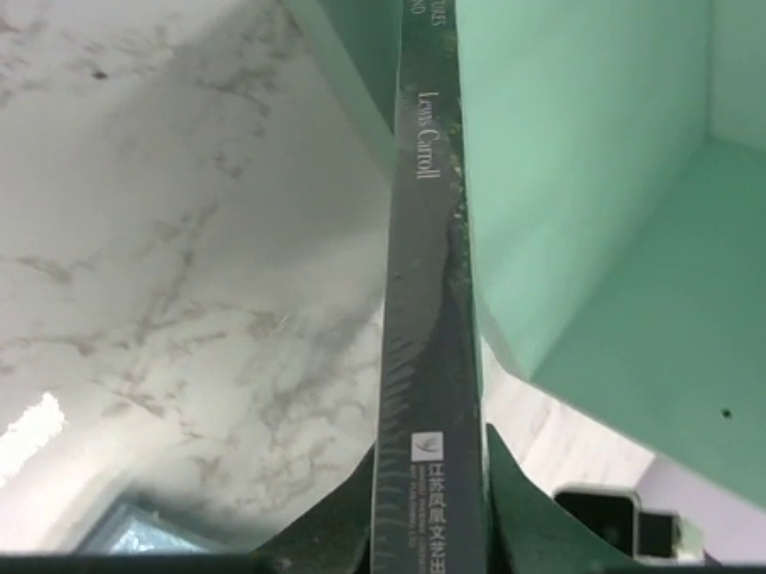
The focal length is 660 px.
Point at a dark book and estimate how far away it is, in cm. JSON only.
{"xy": [429, 503], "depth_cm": 8.7}
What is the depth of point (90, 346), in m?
0.219
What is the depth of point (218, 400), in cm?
27.3
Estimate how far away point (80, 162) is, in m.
0.191
